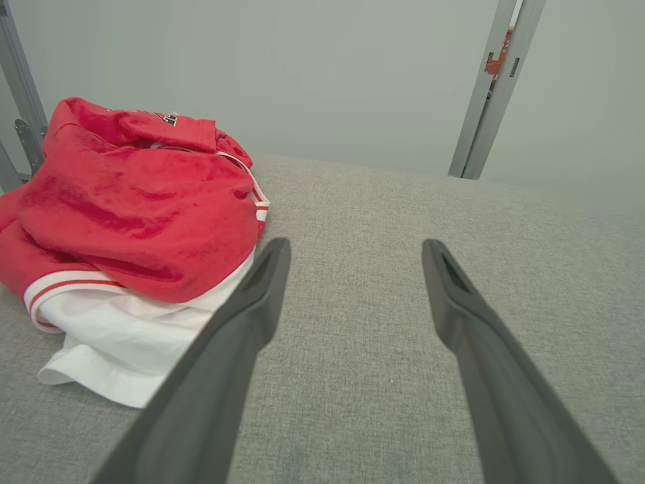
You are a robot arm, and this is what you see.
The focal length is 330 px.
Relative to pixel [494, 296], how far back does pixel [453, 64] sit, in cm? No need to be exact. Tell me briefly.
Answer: Roughly 36 centimeters.
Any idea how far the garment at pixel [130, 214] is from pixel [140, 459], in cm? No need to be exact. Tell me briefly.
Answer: Around 20 centimeters, point to point.
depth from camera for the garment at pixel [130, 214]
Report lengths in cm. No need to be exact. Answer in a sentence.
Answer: The camera is 22 centimeters from the garment at pixel [130, 214].
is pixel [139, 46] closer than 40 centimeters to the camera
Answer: No.
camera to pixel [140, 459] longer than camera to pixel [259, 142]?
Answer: No.
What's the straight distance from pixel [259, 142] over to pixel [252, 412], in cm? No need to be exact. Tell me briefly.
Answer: 67 centimeters
